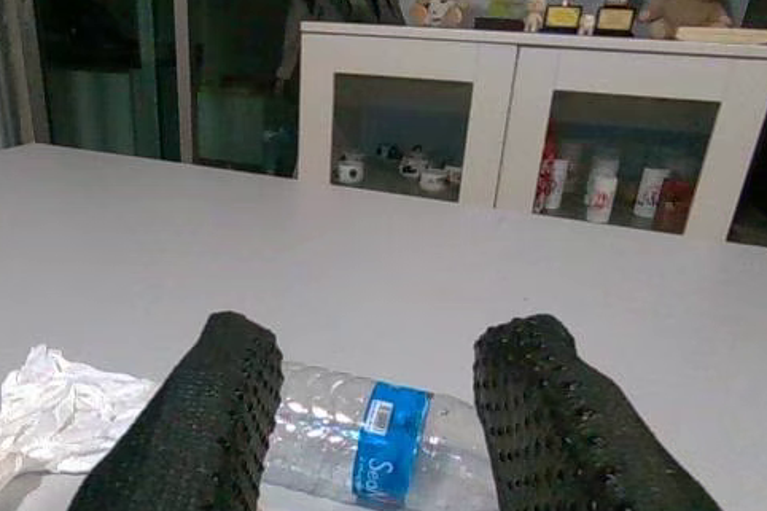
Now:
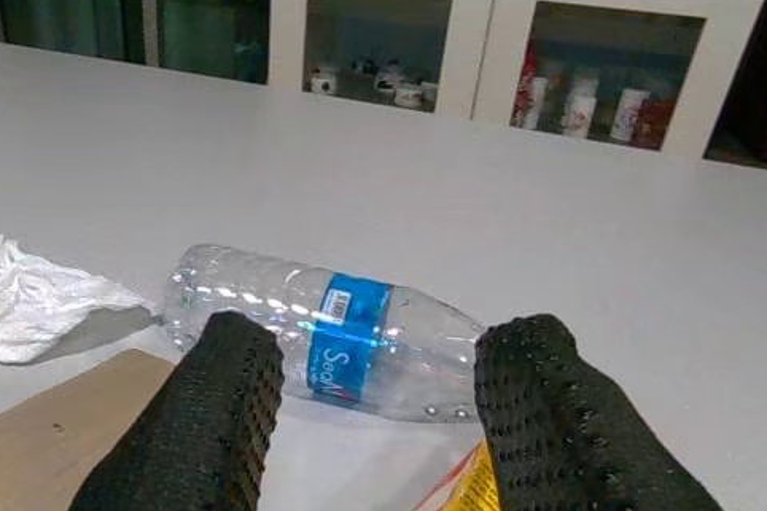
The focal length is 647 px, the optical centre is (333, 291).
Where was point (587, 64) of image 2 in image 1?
[607, 145]
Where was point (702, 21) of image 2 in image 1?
[717, 105]
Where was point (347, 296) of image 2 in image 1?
[389, 407]
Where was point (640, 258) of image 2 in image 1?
[671, 349]
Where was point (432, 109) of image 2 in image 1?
[456, 196]
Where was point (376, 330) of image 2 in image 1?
[417, 439]
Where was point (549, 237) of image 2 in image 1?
[580, 329]
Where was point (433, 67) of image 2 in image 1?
[456, 152]
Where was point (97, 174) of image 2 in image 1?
[142, 275]
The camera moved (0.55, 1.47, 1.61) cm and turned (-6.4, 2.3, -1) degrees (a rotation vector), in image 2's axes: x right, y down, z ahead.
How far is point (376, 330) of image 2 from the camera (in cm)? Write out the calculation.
Match in image 1: (417, 439)
Lens distortion: small
Without the rotation = (417, 439) rotated by (6.4, -2.3, 1) degrees = (387, 365)
Disparity in y = 365 - 330 = 35 px
Pixels from centre = 365 - 291 = 74 px
Depth = (focal length × move down - pixels from centre × move ahead) / disparity = (647 × 1.47 - 74 × 1.61) / 35 = (951.09 - 119.14) / 35 = 831.95 / 35 = 23.8 cm
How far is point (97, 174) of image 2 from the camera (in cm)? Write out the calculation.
Match in image 1: (142, 275)
Lens distortion: small
Without the rotation = (142, 275) rotated by (6.4, -2.3, 1) degrees = (112, 198)
Disparity in y = 198 - 174 = 24 px
Pixels from centre = 198 - 291 = -93 px
Depth = (focal length × move down - pixels from centre × move ahead) / disparity = (647 × 1.47 - (-93) × 1.61) / 24 = (951.09 - (-149.73)) / 24 = 1100.82 / 24 = 45.9 cm
